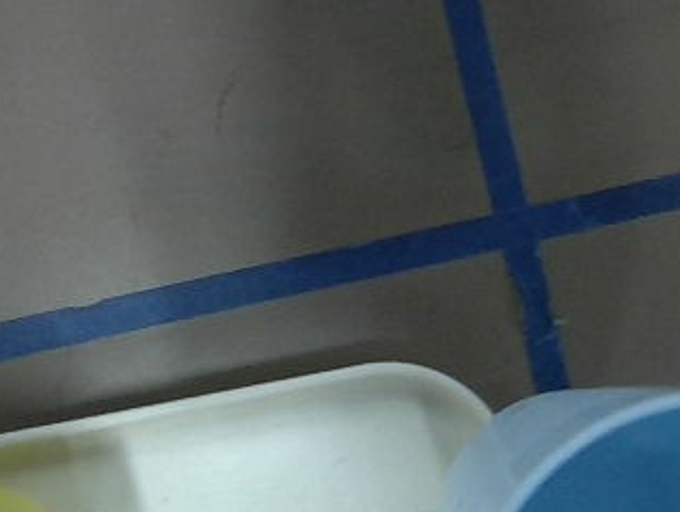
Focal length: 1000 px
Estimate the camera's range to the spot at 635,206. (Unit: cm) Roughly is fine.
28
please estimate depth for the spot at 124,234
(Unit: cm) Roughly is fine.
27
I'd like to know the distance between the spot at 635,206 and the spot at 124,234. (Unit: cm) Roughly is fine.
14
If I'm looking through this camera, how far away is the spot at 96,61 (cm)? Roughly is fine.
27
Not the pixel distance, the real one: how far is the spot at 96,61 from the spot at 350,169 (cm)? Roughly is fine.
7
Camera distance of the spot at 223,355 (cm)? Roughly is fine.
27
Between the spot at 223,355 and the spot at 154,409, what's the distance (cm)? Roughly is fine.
2
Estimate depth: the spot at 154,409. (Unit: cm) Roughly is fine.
27
